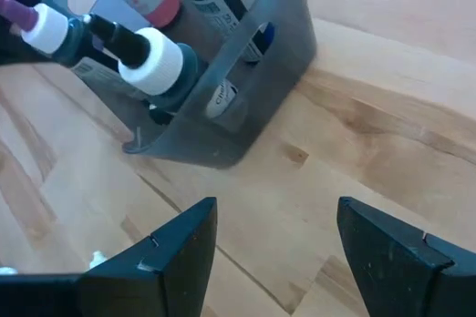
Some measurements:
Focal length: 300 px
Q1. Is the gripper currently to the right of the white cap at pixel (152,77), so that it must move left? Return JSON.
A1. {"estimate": true}

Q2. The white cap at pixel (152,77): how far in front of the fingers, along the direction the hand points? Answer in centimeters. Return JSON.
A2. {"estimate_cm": 5.7}

